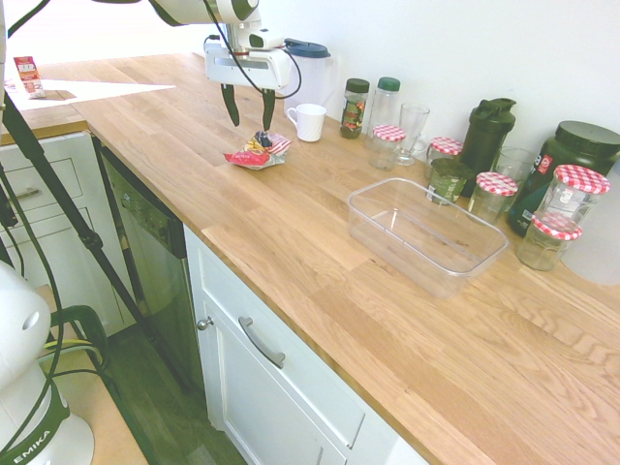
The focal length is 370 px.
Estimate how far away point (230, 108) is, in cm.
87.3
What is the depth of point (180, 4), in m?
0.636
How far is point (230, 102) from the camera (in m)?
0.864
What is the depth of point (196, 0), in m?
0.628
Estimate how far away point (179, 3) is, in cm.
63.5
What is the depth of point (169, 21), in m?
0.671
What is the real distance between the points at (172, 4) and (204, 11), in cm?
5.3
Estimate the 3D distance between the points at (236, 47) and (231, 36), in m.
0.023
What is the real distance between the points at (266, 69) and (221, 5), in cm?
15.9
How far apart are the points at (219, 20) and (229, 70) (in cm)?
15.3
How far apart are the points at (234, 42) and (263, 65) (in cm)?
6.8
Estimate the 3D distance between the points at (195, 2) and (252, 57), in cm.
15.9
